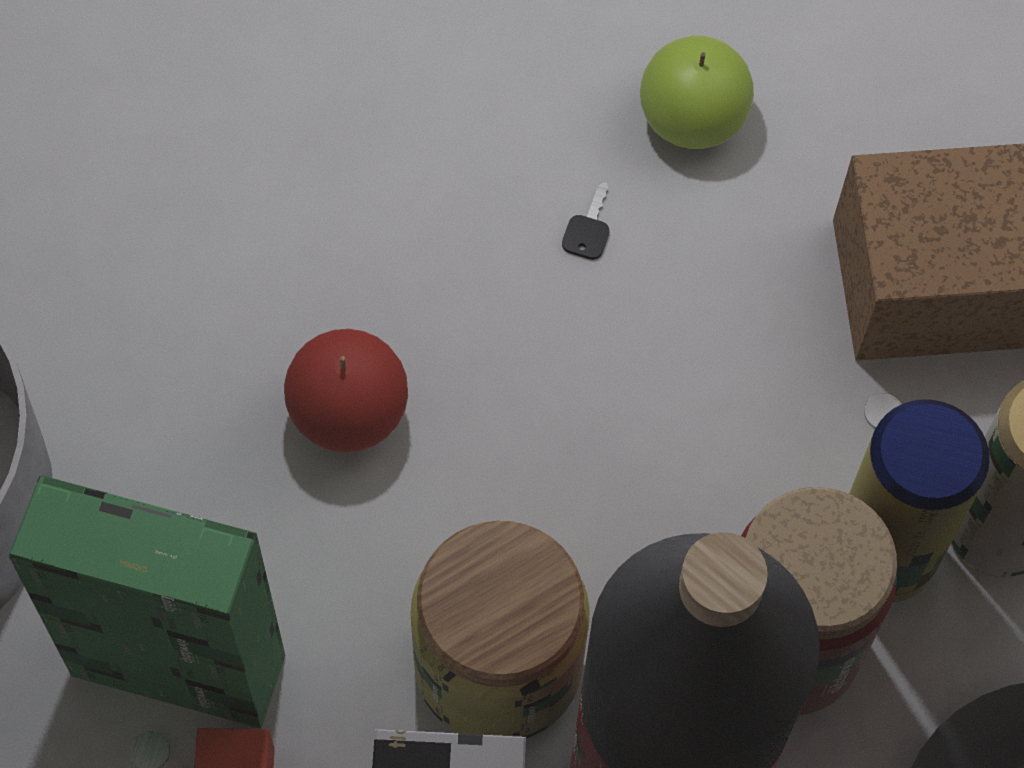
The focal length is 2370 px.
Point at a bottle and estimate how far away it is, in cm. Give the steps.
Pixel: (695, 659)
Edges: (587, 650), (818, 650)
Apparent span = 818 - 587 = 231 px
Physical span: about 8.8 cm
Distance = focal length * physical span / apparent span = 2370 * 8.8 / 231 = 90.3 cm
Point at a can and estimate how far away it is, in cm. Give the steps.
Pixel: (922, 483)
Edges: (859, 469), (960, 523)
Apparent span = sqrt((960 - 859)^2 + (523 - 469)^2) = 115 px
Physical span: about 5.1 cm
Distance = focal length * physical span / apparent span = 2370 * 5.1 / 115 = 105.1 cm
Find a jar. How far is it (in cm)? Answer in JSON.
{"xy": [499, 630], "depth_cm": 104.6}
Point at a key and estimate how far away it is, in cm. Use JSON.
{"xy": [588, 230], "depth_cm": 123.7}
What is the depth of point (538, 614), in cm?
104.9
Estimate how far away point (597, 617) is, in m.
0.905
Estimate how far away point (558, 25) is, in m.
1.291
